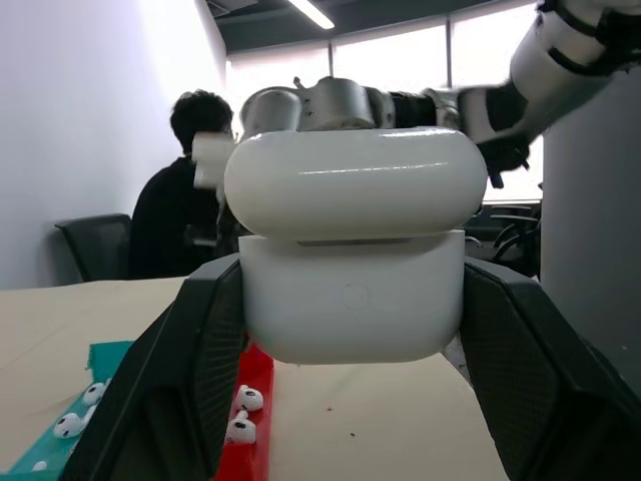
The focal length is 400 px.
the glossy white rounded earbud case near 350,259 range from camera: 8.5 centimeters
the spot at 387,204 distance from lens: 7.7 centimeters
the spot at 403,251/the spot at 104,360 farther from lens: the spot at 104,360
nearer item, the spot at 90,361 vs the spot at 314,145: the spot at 314,145
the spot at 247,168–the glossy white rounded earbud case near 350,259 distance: 2.8 centimeters
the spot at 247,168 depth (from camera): 8.0 centimeters
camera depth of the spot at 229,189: 8.3 centimeters
